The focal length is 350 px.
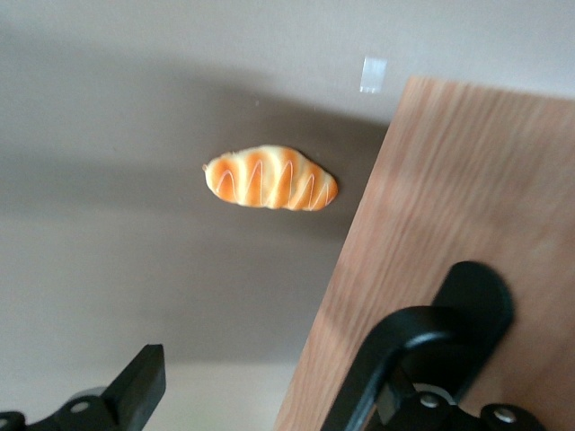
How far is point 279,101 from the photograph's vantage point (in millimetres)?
334

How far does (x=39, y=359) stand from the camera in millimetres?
389

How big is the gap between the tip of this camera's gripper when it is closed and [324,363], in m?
0.074

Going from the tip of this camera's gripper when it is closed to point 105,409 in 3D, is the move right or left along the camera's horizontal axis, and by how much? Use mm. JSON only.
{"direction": "left", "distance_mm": 41}

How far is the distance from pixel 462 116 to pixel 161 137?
26.4 cm

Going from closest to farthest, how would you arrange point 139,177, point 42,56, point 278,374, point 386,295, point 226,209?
point 386,295 → point 42,56 → point 139,177 → point 226,209 → point 278,374

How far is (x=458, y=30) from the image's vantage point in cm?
34.7

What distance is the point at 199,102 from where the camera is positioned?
0.317 metres

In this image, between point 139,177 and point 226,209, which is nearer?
point 139,177

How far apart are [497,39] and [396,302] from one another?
344 millimetres

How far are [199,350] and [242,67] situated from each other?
1.102 ft

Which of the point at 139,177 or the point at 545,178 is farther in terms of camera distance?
the point at 139,177

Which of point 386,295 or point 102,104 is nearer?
point 386,295

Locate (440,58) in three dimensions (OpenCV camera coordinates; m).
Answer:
(0.154, -0.166, 0.355)

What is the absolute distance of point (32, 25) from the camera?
266 mm

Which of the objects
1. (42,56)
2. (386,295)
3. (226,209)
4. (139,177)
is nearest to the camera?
(386,295)

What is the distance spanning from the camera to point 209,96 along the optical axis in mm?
317

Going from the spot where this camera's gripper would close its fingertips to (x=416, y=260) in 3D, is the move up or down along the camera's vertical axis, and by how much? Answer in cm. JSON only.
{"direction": "up", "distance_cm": 3.4}

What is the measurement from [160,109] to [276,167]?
116 millimetres

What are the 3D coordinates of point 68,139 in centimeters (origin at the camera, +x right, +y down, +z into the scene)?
(-19.4, -7.1, 30.4)

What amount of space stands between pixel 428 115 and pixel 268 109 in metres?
0.204

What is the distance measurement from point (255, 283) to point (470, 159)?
32.0cm

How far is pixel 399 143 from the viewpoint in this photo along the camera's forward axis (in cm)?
17.6

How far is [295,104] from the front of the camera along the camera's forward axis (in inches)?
13.36

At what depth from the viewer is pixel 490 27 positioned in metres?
0.353

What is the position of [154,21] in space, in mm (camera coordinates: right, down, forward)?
(-111, -163, 283)

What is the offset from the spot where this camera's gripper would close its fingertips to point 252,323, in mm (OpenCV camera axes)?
(-35, 79, 280)
